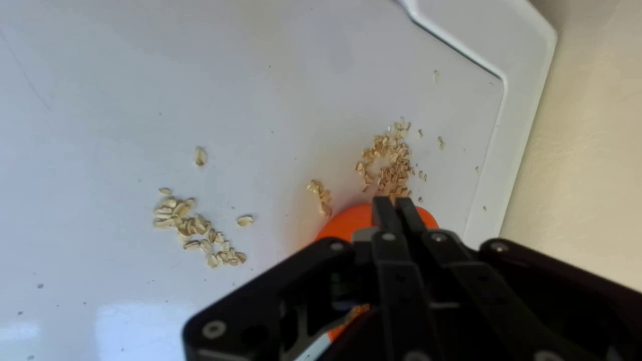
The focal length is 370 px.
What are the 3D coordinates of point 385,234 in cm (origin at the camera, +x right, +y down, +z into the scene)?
(2.2, 1.8, 12.9)

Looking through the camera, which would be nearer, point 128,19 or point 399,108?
point 128,19

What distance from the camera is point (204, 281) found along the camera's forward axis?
0.22 metres

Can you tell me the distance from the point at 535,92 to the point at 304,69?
341 mm

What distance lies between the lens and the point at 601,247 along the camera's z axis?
439 millimetres

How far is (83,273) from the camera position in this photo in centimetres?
18.3

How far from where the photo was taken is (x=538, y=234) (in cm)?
48.8

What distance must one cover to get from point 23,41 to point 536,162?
1.741ft

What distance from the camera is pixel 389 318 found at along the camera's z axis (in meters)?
0.08

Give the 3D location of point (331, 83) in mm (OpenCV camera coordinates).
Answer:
(5, -67, 250)

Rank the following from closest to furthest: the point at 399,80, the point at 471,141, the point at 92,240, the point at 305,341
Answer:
the point at 305,341 < the point at 92,240 < the point at 399,80 < the point at 471,141

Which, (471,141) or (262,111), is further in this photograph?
(471,141)

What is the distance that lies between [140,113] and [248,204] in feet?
0.27

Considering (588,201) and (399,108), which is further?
(588,201)

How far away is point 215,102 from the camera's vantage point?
20.3 cm

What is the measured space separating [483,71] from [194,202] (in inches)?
12.03

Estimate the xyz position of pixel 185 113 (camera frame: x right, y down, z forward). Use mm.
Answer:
(-73, -37, 195)

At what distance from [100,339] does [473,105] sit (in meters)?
0.35

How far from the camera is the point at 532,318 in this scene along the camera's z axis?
8.1 centimetres

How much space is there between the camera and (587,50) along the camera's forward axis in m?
0.46

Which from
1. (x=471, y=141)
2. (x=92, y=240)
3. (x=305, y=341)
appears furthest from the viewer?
(x=471, y=141)

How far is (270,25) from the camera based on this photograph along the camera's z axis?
21.4cm

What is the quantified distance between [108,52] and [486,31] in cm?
32.5
